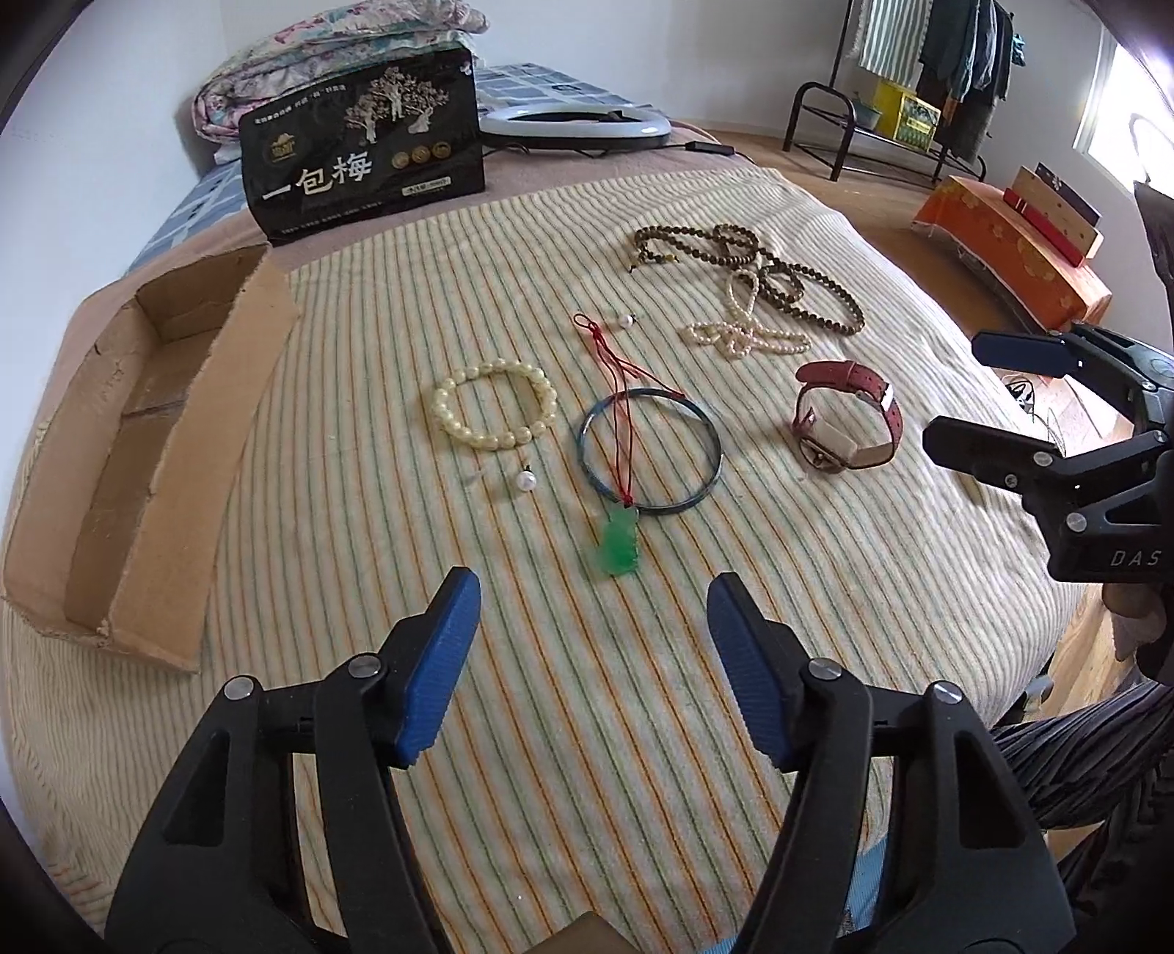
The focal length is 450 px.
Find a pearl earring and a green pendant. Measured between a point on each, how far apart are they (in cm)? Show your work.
Pearl earring: at (525, 480), depth ≈ 19.6 cm
Green pendant: at (617, 552), depth ≈ 18.2 cm
Gap across the image ≈ 4.9 cm
Depth gap = 19.6 − 18.2 = 1.4 cm
Total distance = √(gap across the image² + depth gap²) = √(4.9² + 1.4²) = 5.1 cm
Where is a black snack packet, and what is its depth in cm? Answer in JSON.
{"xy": [367, 169], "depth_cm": 31.5}
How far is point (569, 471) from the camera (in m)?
0.205
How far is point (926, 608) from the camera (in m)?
0.170
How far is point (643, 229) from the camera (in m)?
0.314
